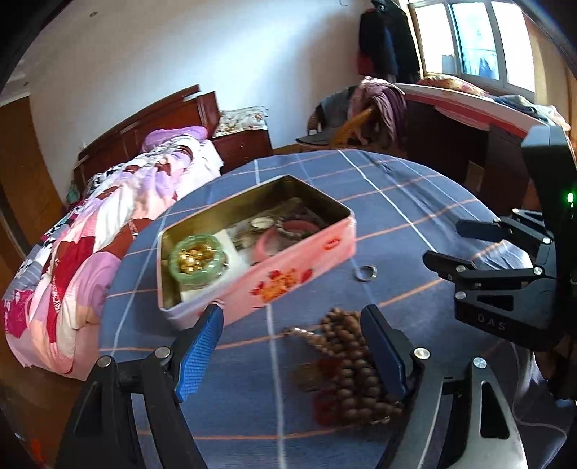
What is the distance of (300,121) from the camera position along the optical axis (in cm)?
218.6

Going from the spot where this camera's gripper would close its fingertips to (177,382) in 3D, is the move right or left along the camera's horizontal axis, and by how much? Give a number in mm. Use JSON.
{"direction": "left", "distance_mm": 39}

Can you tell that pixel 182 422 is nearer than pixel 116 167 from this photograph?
Yes

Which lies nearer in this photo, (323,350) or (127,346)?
(323,350)

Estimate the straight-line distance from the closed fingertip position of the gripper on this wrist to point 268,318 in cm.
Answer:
6.8

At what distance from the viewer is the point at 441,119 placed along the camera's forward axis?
0.989m

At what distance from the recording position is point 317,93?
1.997 meters

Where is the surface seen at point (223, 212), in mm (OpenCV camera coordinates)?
(-93, -50, 293)

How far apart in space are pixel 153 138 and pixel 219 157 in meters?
0.700

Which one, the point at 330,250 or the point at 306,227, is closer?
the point at 330,250

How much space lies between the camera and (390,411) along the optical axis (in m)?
0.090

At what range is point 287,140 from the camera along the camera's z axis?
2.307m

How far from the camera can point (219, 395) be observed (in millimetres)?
136

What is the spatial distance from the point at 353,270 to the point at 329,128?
141.6 cm

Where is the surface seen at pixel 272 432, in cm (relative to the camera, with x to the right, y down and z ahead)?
(-1.2, 12.2, 11.0)

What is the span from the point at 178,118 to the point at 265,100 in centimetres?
91.8

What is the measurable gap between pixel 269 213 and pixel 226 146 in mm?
1895

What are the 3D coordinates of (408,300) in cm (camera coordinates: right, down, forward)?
(10.3, 4.6, 17.3)

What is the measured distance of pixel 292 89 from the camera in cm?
193.1

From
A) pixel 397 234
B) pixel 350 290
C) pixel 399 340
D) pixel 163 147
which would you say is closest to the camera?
pixel 399 340

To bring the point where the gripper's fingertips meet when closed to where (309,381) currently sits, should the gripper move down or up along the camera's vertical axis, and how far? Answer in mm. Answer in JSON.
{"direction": "down", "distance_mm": 61}

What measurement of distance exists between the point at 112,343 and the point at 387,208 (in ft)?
1.263

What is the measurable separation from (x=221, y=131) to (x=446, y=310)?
2144 millimetres

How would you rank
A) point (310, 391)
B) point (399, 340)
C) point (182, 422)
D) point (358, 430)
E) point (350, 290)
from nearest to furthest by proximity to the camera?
point (182, 422) < point (399, 340) < point (358, 430) < point (310, 391) < point (350, 290)

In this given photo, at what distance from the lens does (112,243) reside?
47.3 cm

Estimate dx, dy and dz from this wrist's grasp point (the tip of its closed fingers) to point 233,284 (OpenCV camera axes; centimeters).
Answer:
(-4.6, -0.6, 4.2)

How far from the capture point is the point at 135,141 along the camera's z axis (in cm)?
171.5
